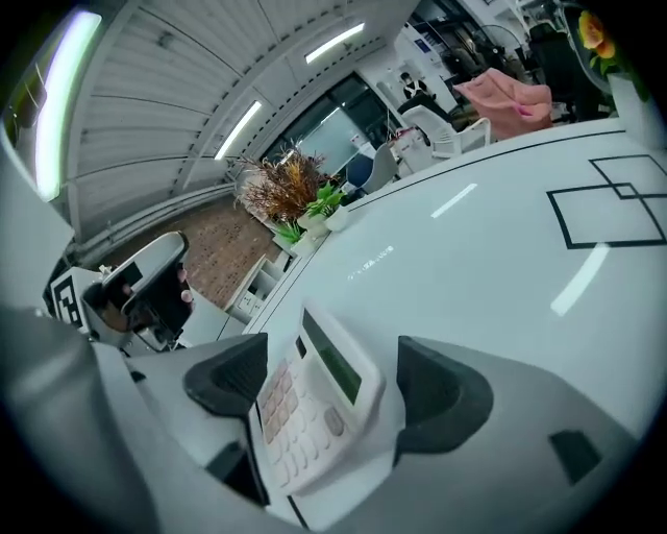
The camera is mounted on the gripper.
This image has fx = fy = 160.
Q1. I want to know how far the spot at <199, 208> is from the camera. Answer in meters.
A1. 2.662 m.

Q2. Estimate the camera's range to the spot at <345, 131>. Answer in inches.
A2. 129.5 in.

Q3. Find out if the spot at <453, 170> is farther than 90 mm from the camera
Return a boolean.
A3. True

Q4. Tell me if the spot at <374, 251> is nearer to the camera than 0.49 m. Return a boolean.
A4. True

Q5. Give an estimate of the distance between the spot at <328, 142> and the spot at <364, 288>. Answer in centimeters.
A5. 443.5 cm.

